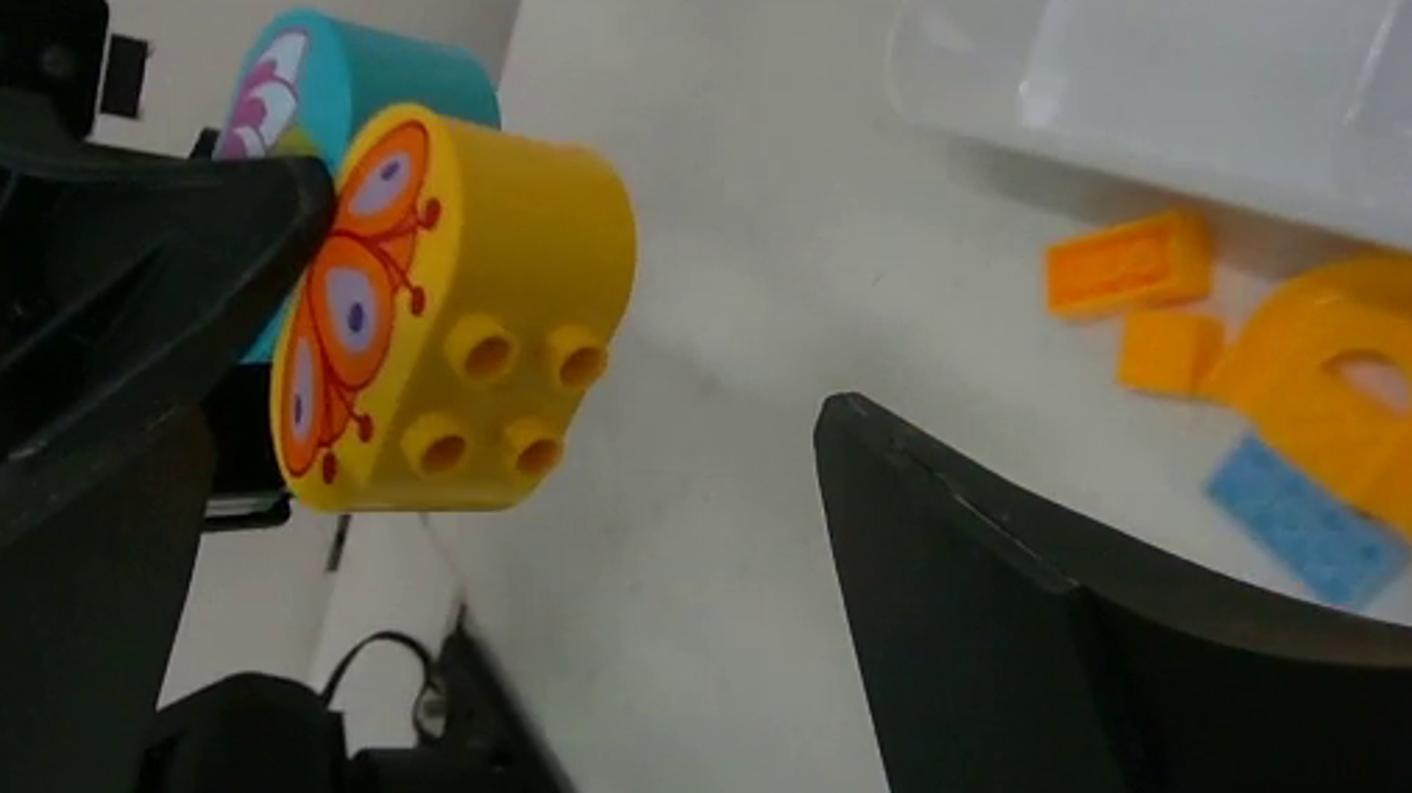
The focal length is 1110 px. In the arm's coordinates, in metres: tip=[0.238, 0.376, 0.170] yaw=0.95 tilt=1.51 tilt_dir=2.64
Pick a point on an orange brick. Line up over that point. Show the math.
Orange brick: at (1148, 262)
Spot straight below the gripper: (1222, 558)
Error right in the picture ≈ 0.012 m, ignoring height (the point only appears left of the landing spot because of the viewpoint)
Error up in the picture ≈ 0.055 m
Picture right, in the arm's axes = (cos(yaw), sin(yaw)) = (cos(0.95), sin(0.95)) = (0.582, 0.813)
Picture up, in the arm's axes = (-sin(yaw), cos(yaw)) = (-0.813, 0.582)
Move = error right · picture right + error up · picture up = 0.012 · (0.582, 0.813) + 0.055 · (-0.813, 0.582) = (-0.038, 0.042) m
Target = tip + move = (0.238, 0.376) + (-0.038, 0.042) = (0.200, 0.418) m
Distance to move = √((-0.038)² + 0.042²) = 0.057 m
Lined up already (within 0.02 m)? 0.057 ≥ 0.02, so no
